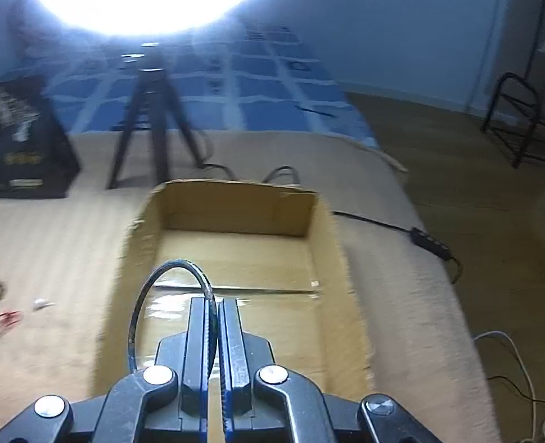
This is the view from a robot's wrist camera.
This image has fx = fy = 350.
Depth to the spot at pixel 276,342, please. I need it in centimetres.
That's 28.5 centimetres.
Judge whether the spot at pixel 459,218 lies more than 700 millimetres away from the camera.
Yes
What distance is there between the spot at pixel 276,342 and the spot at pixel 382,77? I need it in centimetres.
Around 172.7 centimetres, point to point.
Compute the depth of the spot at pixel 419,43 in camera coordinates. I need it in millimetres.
It's 1533 millimetres away.
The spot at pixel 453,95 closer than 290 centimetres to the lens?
Yes
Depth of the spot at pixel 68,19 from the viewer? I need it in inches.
Somewhere near 9.6 inches.
